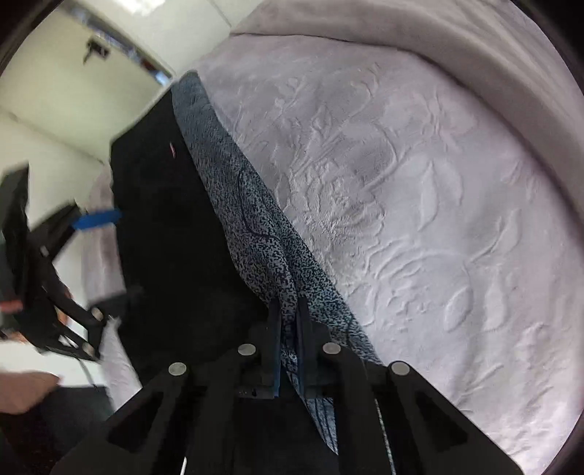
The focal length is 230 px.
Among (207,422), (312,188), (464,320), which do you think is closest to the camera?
(207,422)

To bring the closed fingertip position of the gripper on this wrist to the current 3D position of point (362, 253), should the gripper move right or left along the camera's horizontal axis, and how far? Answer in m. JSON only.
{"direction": "right", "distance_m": 0.033}

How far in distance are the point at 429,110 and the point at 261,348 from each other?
6.03 inches

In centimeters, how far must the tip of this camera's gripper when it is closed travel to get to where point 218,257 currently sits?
5.3

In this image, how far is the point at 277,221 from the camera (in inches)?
4.45

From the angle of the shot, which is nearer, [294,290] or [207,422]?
[207,422]

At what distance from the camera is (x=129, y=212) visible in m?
0.192

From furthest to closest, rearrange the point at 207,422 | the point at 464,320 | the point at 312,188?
1. the point at 312,188
2. the point at 464,320
3. the point at 207,422

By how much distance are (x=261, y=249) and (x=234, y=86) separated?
7.00 inches

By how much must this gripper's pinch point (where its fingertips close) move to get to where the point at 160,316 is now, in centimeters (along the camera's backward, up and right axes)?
(-1.8, -2.0, -10.2)

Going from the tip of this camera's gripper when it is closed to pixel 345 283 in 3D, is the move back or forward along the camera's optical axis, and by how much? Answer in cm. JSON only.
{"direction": "back", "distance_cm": 2.5}

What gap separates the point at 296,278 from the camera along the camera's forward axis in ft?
0.344

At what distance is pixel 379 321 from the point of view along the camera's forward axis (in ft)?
0.315

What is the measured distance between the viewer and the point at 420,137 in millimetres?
100

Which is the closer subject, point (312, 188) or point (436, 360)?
point (436, 360)

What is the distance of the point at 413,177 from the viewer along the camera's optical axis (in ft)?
0.326

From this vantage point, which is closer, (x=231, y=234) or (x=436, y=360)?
(x=436, y=360)

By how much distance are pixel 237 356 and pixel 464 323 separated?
4.04 inches

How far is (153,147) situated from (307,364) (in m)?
0.246

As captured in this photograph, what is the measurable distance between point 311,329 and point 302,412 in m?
0.056

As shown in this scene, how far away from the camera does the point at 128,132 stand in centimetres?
24.2

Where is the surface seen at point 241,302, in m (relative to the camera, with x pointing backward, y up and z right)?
(-0.121, -0.032, -0.027)

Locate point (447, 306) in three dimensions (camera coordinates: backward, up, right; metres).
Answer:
(-0.084, -0.029, 0.074)

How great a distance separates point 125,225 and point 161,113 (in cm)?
13.9

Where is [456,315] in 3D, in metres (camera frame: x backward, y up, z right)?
(-0.082, -0.034, 0.079)

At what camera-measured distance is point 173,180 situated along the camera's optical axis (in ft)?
0.541

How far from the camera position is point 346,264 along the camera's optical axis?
4.17 inches
